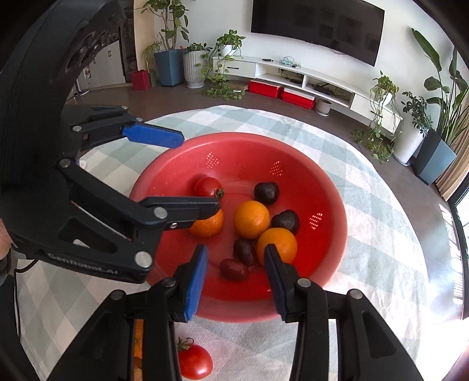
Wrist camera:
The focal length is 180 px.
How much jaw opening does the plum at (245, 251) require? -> 19 mm
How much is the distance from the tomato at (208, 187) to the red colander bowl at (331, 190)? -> Close to 127 mm.
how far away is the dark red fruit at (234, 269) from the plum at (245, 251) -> I get 20 mm.
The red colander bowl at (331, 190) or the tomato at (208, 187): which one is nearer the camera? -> The red colander bowl, by the look of it.
